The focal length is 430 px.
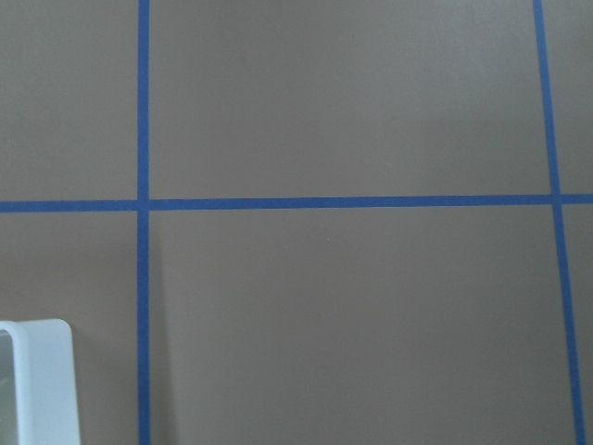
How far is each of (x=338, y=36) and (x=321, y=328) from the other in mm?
277

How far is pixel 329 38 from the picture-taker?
0.415m

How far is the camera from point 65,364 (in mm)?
343

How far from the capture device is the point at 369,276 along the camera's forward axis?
0.395m

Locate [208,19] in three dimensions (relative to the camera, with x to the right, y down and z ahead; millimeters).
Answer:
(-83, -193, 404)

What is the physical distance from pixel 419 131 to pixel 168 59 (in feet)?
0.803

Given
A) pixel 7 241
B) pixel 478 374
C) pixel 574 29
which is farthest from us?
pixel 574 29

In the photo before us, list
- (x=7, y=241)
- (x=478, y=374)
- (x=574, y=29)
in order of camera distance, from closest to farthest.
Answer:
1. (x=7, y=241)
2. (x=478, y=374)
3. (x=574, y=29)

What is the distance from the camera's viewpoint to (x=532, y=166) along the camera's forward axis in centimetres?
42.3

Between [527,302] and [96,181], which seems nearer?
[96,181]

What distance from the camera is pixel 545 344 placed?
0.405 meters

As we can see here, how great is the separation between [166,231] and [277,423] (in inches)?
7.60

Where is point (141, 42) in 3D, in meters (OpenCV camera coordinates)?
(-0.143, -0.168, 0.395)

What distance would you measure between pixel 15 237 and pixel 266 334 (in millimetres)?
230

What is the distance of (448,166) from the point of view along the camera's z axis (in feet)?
1.359

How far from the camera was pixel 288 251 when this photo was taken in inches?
15.35

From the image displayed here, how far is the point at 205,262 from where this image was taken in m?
0.381

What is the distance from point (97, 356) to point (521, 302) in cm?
38.5

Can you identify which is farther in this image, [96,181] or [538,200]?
[538,200]

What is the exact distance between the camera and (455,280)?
0.403 m

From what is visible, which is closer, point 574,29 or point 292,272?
point 292,272

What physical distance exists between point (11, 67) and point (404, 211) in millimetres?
377

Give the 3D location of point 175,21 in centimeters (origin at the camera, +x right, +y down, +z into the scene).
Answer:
(-11.3, -18.9, 40.1)
